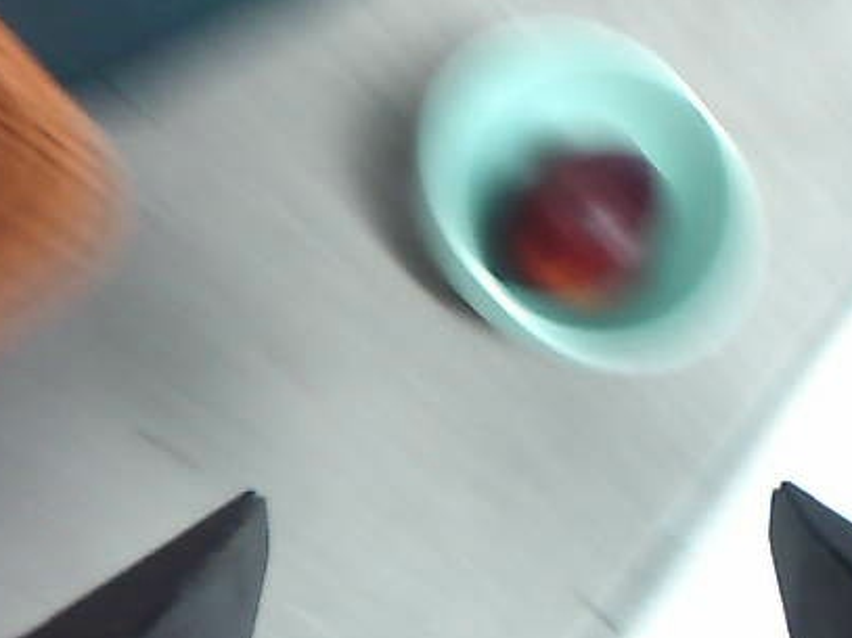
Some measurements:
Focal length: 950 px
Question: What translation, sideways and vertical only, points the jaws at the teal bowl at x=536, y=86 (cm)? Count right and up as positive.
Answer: (+0.5, +1.2)

